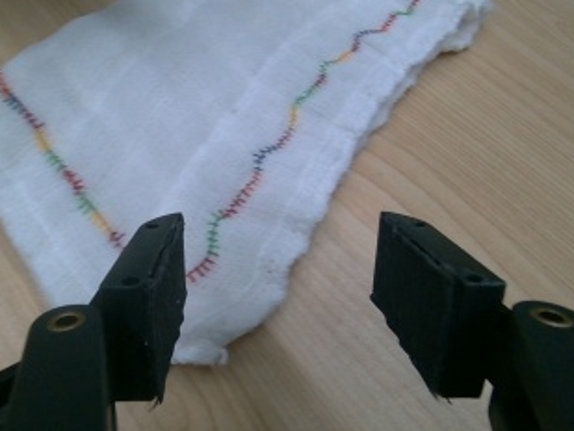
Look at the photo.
estimated depth of the cloth at (179, 130): 6.4 inches.
Euclidean distance the spot at (123, 43) to the spot at (62, 121): 1.9 inches.
